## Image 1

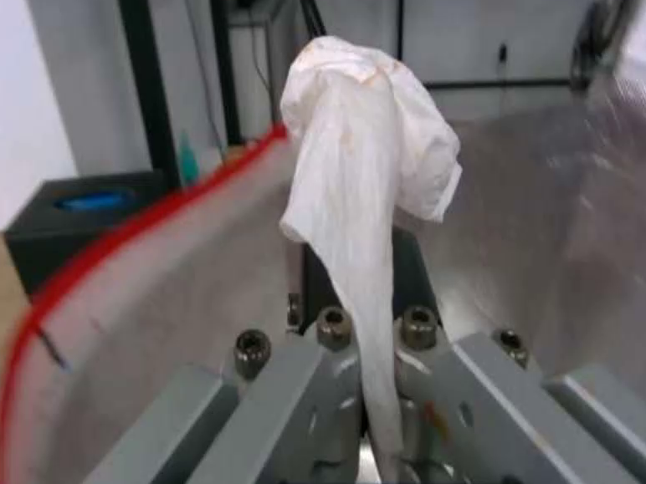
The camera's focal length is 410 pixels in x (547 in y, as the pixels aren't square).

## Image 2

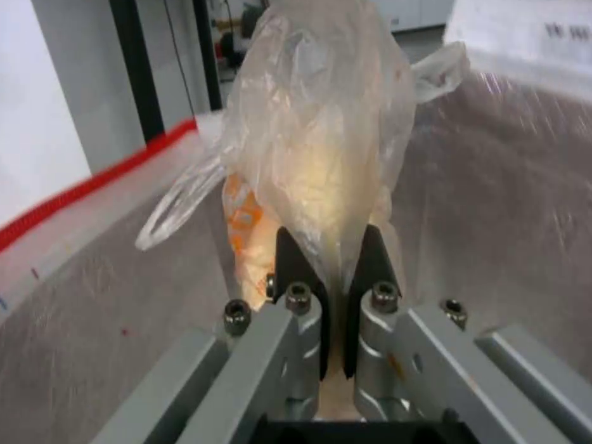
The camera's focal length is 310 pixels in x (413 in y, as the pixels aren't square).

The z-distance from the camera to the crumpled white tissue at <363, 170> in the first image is 4.7 inches.
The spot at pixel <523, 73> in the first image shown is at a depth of 107.7 inches.
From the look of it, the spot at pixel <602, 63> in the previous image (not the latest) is 62.8 inches from the camera.
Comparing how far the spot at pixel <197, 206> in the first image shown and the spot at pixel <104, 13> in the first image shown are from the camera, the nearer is the spot at pixel <197, 206> in the first image shown.
